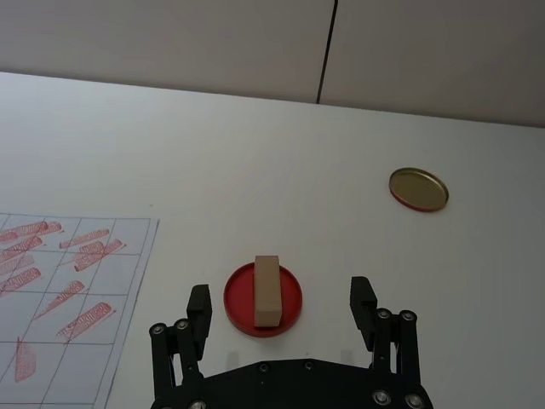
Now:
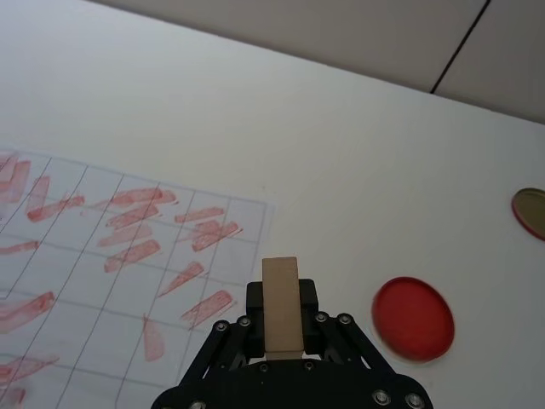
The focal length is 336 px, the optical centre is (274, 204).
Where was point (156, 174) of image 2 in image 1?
[43, 209]
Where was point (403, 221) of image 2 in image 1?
[284, 215]
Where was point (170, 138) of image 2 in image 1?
[60, 177]
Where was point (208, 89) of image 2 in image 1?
[101, 132]
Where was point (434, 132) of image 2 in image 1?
[315, 137]
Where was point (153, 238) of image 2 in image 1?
[35, 266]
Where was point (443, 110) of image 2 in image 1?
[325, 118]
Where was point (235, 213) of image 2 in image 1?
[119, 231]
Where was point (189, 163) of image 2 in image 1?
[77, 195]
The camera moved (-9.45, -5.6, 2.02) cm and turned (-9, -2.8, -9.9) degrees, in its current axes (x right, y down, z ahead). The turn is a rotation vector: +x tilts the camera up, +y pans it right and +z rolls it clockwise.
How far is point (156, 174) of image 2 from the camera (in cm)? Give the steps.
Match in image 1: (43, 209)
Lens distortion: small
With the camera's turn undone = (43, 209) rotated by (9, 2.8, 9.9) degrees = (69, 119)
Disparity in x = 69 - 156 = -87 px
Pixels from centre = 69 - 274 = -205 px
Depth = (focal length * move right - pixels from centre * move ahead) / disparity = (336 * (-9.45) - (-205) * 2.02) / (-87) = (-3175.2 - (-414.1)) / (-87) = -2761.1 / (-87) = 31.7 cm
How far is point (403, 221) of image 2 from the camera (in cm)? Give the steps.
Match in image 1: (284, 215)
Lens distortion: small
With the camera's turn undone = (284, 215) rotated by (9, 2.8, 9.9) degrees = (303, 165)
Disparity in x = 303 - 403 = -100 px
Pixels from centre = 303 - 274 = 29 px
Depth = (focal length * move right - pixels from centre * move ahead) / disparity = (336 * (-9.45) - 29 * 2.02) / (-100) = (-3175.2 - 58.58) / (-100) = -3233.78 / (-100) = 32.3 cm
